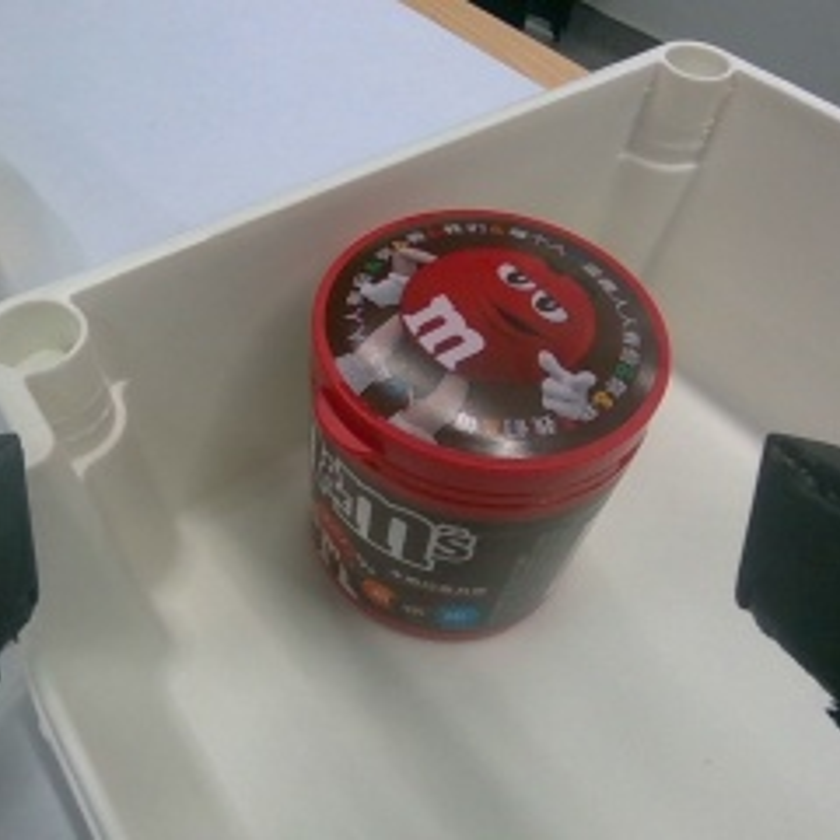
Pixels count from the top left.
Looking at the picture, what's the actual width of the candy tub @ (481, 421), in centimeters? A rough figure will do.
Around 5 centimeters, I'd say.
From where this photo was taken, how far away is the candy tub @ (481, 421), in centimeters? A rough figure will do.
Its depth is about 12 centimeters.
Figure out the length of the candy tub @ (481, 421). I need it in centimeters. A rough figure will do.
Approximately 9 centimeters.
